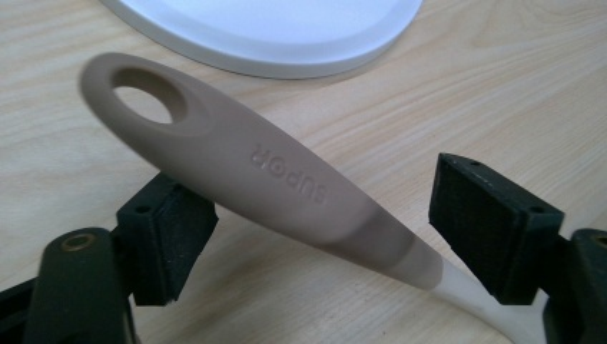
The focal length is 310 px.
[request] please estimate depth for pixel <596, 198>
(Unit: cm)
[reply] 20.1 centimetres
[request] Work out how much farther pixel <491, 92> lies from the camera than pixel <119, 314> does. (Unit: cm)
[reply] 14.9 centimetres
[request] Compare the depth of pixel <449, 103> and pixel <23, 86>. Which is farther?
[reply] Pixel <449, 103>
